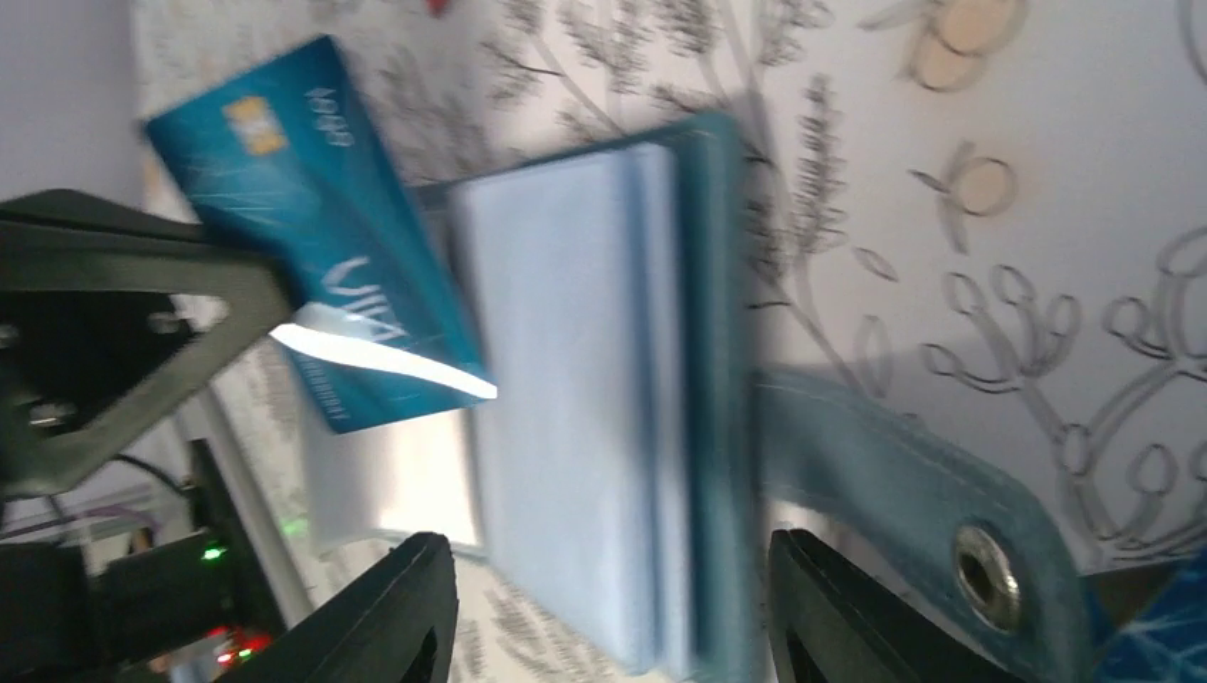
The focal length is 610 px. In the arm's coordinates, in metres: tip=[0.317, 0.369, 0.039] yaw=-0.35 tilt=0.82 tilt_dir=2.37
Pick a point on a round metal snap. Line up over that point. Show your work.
Round metal snap: at (987, 579)
Spot straight below the gripper: (691, 528)
Gap right in the picture ~ 0.045 m
Gap up in the picture ~ 0.006 m, after correcting for the viewing angle (in raw pixels, the point is below the landing spot)
Picture right, in the arm's axes = (cos(yaw), sin(yaw)) = (cos(-0.35), sin(-0.35)) = (0.939, -0.343)
Picture up, in the arm's axes = (-sin(yaw), cos(yaw)) = (0.343, 0.939)
Move = gap right * picture right + gap up * picture up = 0.045 * (0.939, -0.343) + 0.006 * (0.343, 0.939) = (0.044, -0.010) m
Goal = tip + move = (0.317, 0.369) + (0.044, -0.010) = (0.361, 0.359) m
Length of the move = sqrt(0.044**2 + (-0.010)**2) = 0.045 m
Lined up to begin with (within 0.02 m)? 0.045 >= 0.02, so no
